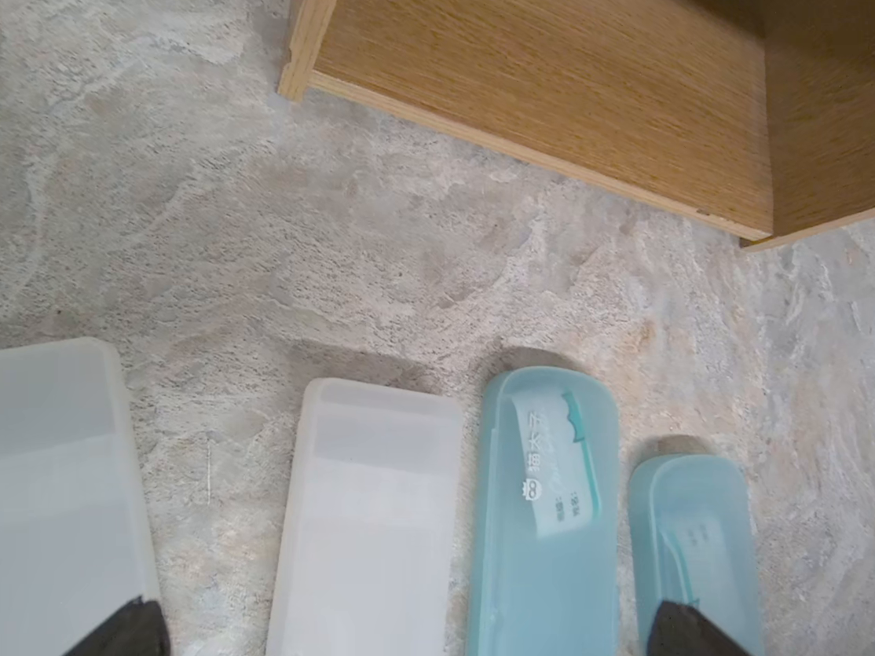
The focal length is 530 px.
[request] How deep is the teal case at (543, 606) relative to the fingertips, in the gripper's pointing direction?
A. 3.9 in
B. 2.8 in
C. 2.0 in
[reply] A
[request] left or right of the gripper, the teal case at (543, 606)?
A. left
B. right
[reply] B
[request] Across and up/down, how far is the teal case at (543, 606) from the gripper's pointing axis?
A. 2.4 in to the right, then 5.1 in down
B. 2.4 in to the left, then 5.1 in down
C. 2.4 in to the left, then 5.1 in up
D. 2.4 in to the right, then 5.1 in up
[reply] A
